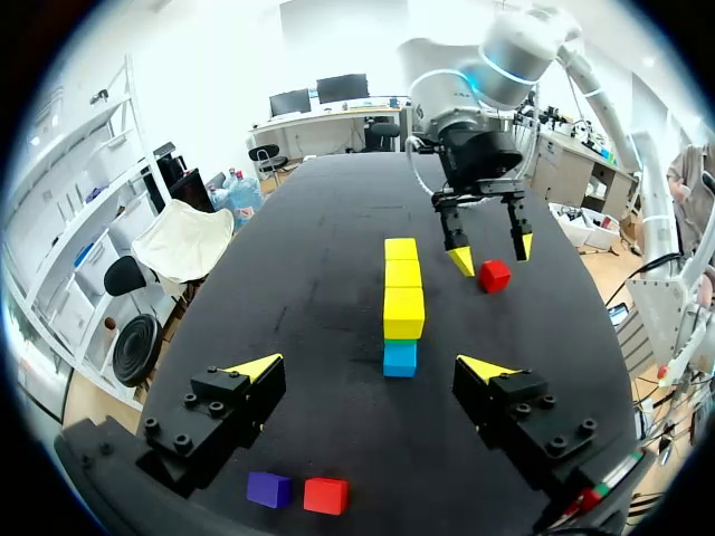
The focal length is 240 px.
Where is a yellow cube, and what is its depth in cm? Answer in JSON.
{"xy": [403, 317], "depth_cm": 17.1}
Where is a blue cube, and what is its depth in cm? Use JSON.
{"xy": [400, 354], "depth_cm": 20.8}
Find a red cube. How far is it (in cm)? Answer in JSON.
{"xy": [495, 274], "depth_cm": 26.6}
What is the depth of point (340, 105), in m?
2.345
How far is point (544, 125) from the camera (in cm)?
132.5
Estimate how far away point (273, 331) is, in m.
0.271
